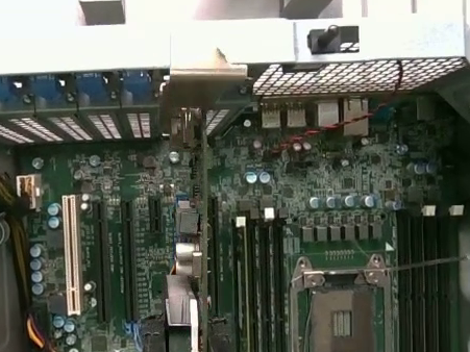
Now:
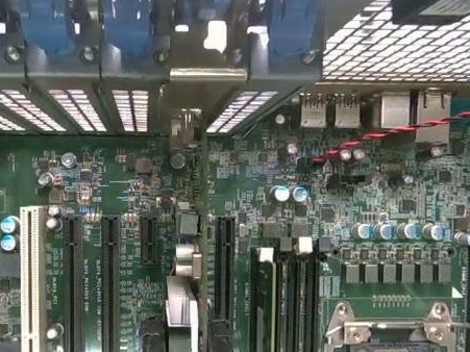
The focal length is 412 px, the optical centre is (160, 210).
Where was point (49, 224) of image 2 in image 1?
[82, 207]
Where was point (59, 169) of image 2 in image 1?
[88, 167]
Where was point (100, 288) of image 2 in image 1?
[121, 254]
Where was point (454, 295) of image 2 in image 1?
[387, 248]
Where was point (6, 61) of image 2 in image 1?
[66, 102]
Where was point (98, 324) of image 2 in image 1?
[121, 280]
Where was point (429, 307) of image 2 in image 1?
[369, 258]
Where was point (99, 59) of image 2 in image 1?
[120, 98]
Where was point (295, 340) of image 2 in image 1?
[267, 286]
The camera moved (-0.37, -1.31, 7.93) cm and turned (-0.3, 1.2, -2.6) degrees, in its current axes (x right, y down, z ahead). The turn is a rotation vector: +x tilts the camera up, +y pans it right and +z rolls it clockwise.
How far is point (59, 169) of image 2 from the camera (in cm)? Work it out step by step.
Match in image 1: (88, 167)
Lens distortion: small
Without the rotation = (88, 167) rotated by (0.3, -1.2, 2.6) degrees = (81, 161)
Disparity in x = 81 - 59 = 22 px
Pixels from centre = 81 - 160 = -79 px
Depth = (focal length · move right - pixels from centre · move ahead) / disparity = (412 · (-0.37) - (-79) · 7.93) / 22 = (-152.44 - (-626.47)) / 22 = 474.03 / 22 = 21.5 cm
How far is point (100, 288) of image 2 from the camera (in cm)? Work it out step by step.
Match in image 1: (121, 254)
Lens distortion: small
Without the rotation = (121, 254) rotated by (0.3, -1.2, 2.6) degrees = (110, 250)
Disparity in y = 250 - 288 = -38 px
Pixels from centre = 250 - 210 = 40 px
Depth = (focal length · move down - pixels from centre · move ahead) / disparity = (412 · (-1.31) - 40 · 7.93) / (-38) = (-539.72 - 317.2) / (-38) = -856.92 / (-38) = 22.6 cm
